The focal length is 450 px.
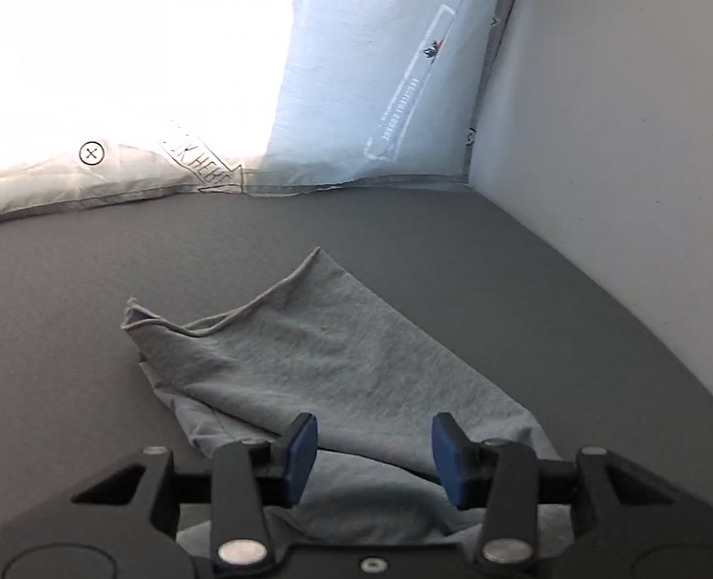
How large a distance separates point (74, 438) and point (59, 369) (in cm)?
6.1

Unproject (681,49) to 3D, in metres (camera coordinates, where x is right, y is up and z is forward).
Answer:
(0.335, 0.259, 0.332)

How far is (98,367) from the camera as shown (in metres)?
0.27

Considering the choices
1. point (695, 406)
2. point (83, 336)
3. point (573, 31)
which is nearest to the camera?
point (83, 336)

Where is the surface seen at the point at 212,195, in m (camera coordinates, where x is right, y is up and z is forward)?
(-0.166, 0.109, 0.496)

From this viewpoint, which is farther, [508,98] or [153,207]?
[508,98]

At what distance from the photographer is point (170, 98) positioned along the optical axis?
0.43 meters

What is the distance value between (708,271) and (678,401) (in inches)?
5.55

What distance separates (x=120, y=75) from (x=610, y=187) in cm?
55.3

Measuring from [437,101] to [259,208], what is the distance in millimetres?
273

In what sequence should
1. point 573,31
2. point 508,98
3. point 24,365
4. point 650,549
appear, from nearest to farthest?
point 650,549 → point 24,365 → point 573,31 → point 508,98

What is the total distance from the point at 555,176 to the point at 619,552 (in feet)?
1.81

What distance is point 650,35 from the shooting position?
0.36 metres

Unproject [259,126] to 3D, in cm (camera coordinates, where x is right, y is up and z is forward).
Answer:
(-11.3, 18.9, 49.5)

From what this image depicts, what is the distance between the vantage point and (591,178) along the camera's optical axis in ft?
1.58

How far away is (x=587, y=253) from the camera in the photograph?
1.667 ft

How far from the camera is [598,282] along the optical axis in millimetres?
501

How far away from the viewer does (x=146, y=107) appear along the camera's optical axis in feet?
1.38

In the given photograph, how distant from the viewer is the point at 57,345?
0.28 metres

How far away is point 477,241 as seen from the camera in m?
0.52

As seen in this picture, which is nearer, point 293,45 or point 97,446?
point 97,446

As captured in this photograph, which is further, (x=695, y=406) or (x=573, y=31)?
(x=573, y=31)

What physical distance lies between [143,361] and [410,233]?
1.067 ft
